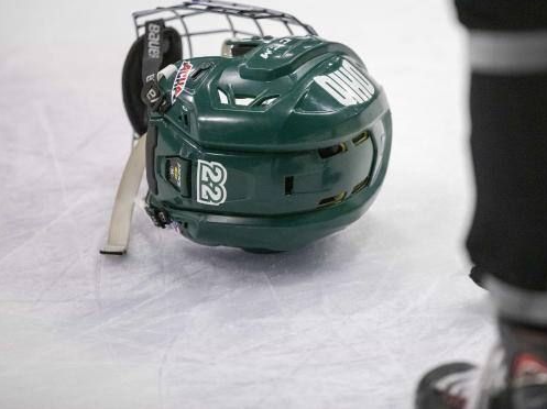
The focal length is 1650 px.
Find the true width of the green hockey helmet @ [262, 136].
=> 23.1 cm wide.
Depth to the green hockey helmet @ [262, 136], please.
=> It's about 154.6 cm away.
